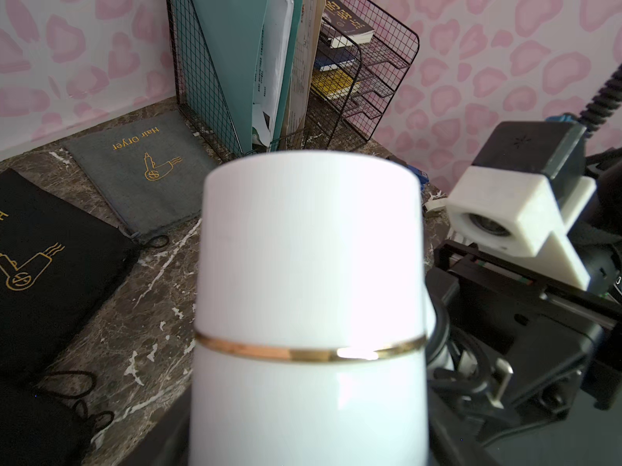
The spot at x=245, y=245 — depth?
Its depth is about 2.3 inches.
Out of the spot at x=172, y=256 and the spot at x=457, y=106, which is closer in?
The spot at x=172, y=256 is closer.
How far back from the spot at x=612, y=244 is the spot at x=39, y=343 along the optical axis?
About 5.8 inches.
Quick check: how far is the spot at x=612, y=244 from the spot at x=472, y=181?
It's about 5.1 inches.
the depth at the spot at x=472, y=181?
Approximately 4.3 inches.
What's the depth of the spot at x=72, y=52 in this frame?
Roughly 17.4 inches.
